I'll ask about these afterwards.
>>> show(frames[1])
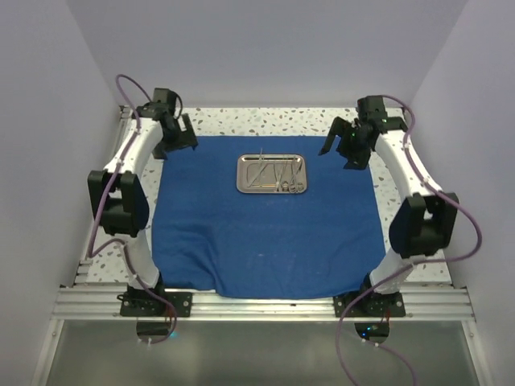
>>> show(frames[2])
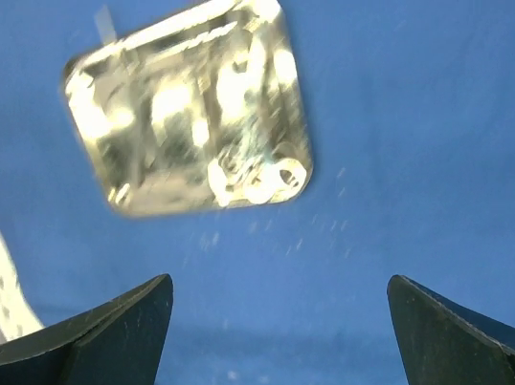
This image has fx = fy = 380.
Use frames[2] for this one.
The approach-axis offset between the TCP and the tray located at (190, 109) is 8.5 inches.
